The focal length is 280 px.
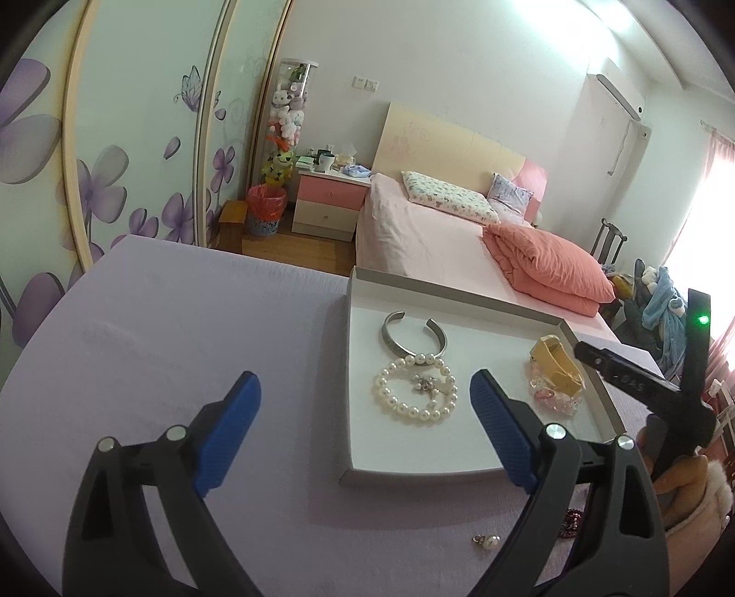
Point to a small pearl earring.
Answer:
(488, 543)

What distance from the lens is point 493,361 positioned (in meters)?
0.286

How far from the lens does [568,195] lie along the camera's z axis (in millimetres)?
2086

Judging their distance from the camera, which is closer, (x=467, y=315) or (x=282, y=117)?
(x=467, y=315)

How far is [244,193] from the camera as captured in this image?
1875 millimetres

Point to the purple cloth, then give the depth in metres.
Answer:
(160,329), 0.200 metres

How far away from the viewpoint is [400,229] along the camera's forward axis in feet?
4.216

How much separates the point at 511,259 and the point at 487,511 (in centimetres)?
131.5

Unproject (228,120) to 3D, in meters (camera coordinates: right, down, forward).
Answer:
(-0.741, -0.966, 1.157)

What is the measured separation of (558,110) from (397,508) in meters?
2.803

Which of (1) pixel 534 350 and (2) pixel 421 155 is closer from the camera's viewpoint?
(1) pixel 534 350

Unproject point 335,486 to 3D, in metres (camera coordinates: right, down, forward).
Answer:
(-0.020, 0.121, 0.153)

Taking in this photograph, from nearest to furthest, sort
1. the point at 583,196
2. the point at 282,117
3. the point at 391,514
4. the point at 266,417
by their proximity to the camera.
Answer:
the point at 391,514 < the point at 266,417 < the point at 282,117 < the point at 583,196

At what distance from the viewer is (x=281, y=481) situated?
14.6cm

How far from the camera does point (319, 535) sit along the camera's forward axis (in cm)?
12.3

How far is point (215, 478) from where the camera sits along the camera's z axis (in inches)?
2.45

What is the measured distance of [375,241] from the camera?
131.1 cm

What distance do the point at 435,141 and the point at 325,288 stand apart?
1936 millimetres

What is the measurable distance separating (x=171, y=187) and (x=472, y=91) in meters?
2.052
